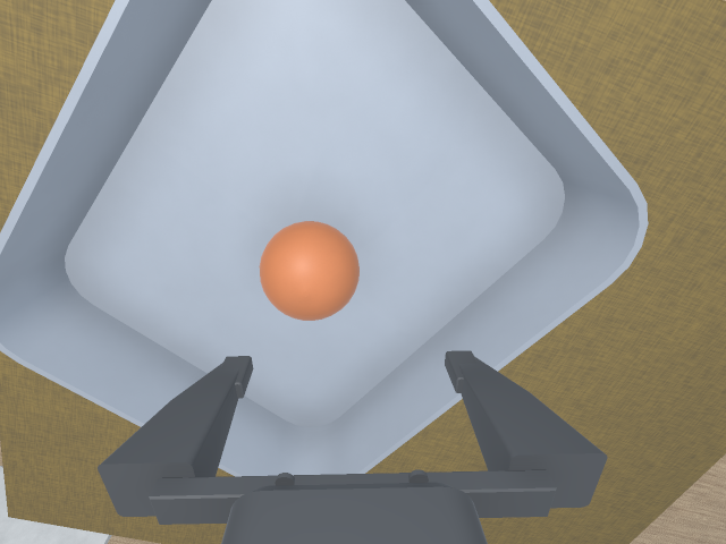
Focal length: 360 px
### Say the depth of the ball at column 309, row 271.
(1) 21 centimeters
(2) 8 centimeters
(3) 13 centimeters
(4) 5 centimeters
1

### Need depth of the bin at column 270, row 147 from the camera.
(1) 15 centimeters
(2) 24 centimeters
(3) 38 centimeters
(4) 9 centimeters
2

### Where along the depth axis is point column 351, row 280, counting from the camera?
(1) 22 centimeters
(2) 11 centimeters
1

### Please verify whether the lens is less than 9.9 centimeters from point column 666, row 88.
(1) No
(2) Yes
1

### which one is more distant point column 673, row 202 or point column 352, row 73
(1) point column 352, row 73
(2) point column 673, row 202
2

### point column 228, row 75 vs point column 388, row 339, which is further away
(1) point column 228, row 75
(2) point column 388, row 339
2

